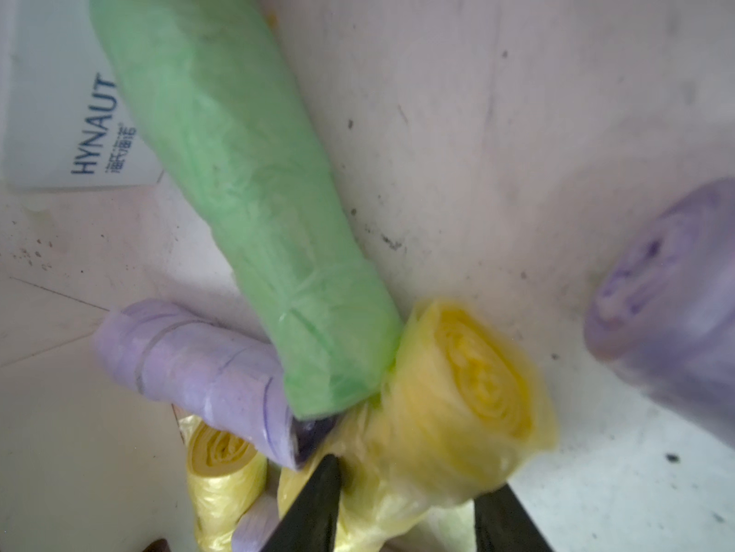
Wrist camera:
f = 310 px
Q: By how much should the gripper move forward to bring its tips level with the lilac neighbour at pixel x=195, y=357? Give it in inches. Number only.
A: 1.4
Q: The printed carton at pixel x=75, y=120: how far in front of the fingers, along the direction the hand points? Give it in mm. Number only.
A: 35
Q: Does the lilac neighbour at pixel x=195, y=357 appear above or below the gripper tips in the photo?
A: above
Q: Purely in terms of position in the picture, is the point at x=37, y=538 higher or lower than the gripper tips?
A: lower
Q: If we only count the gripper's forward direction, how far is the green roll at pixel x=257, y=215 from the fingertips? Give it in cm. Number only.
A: 1.2
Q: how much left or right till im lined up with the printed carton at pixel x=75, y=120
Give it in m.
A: left: 0.095
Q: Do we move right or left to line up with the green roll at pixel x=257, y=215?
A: left
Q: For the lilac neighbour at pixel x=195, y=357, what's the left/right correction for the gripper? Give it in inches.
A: left: 3.4
